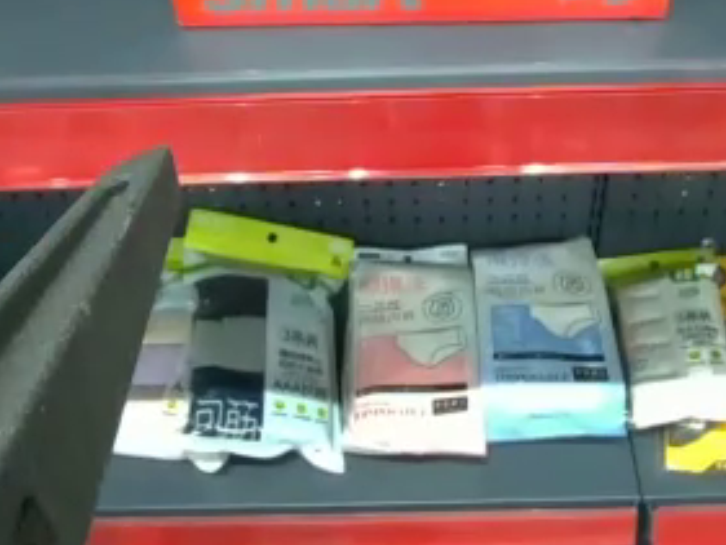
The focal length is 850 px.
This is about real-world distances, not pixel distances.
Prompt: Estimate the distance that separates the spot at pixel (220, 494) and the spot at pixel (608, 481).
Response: 32.3 centimeters

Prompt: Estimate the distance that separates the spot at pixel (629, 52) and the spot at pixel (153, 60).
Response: 22.3 centimeters

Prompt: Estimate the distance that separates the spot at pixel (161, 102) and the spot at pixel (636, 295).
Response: 54.7 centimeters

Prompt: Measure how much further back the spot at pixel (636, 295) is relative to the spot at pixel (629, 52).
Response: 41.1 centimeters

